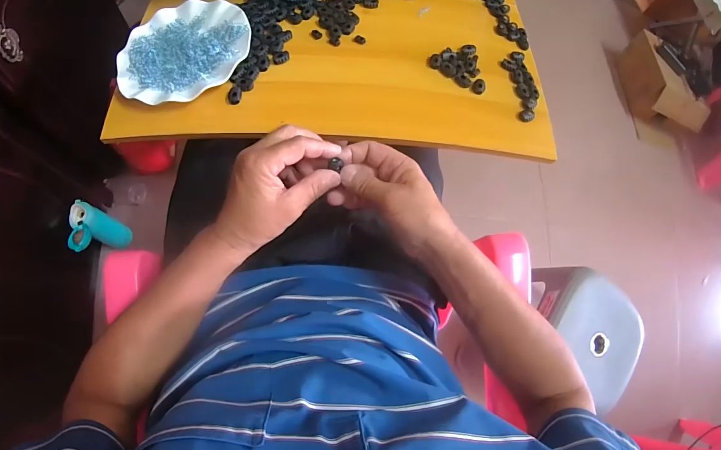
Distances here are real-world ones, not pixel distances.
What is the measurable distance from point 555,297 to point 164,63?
0.74 meters

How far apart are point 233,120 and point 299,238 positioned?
0.532 ft

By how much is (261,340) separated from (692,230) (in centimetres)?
145.6

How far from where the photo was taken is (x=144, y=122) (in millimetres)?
424

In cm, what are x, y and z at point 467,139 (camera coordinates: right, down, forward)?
(12.8, -10.3, 45.2)

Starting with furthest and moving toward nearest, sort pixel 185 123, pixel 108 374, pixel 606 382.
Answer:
pixel 606 382 → pixel 185 123 → pixel 108 374

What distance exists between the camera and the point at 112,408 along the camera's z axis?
28.0 centimetres

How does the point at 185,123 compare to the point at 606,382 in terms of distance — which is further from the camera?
the point at 606,382

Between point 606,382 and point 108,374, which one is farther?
point 606,382

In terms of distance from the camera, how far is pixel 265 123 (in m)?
0.43

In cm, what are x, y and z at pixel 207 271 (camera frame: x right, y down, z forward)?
(-13.8, 4.1, 33.5)

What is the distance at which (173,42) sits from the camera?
1.451 feet

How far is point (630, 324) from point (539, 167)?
0.56 meters

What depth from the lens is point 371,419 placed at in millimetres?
243

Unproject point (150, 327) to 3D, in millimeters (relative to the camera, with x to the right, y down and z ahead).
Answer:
(-189, 91, 308)

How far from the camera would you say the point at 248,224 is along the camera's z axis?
0.34 metres

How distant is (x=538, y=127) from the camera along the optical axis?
1.565ft

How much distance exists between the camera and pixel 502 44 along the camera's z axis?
52.0cm

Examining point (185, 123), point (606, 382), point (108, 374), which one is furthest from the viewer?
point (606, 382)

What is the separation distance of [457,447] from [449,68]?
0.44 m

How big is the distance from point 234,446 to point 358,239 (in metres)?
0.29

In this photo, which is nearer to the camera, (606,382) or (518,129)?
(518,129)

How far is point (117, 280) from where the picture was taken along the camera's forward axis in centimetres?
36.5
